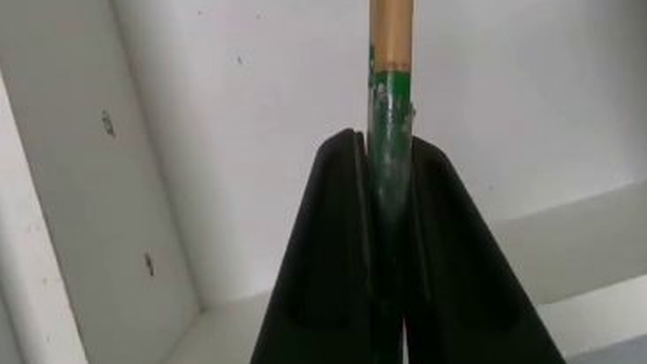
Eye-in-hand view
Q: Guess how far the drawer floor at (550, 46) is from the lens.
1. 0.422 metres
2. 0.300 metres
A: 2. 0.300 metres
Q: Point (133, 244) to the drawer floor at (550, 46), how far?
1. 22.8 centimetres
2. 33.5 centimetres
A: 1. 22.8 centimetres
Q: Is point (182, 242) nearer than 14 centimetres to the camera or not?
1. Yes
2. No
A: 2. No
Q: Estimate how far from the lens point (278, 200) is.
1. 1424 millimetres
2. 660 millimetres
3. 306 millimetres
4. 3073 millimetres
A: 3. 306 millimetres
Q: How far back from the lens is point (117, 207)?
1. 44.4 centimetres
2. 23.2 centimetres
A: 2. 23.2 centimetres
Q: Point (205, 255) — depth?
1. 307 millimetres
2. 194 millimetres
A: 1. 307 millimetres
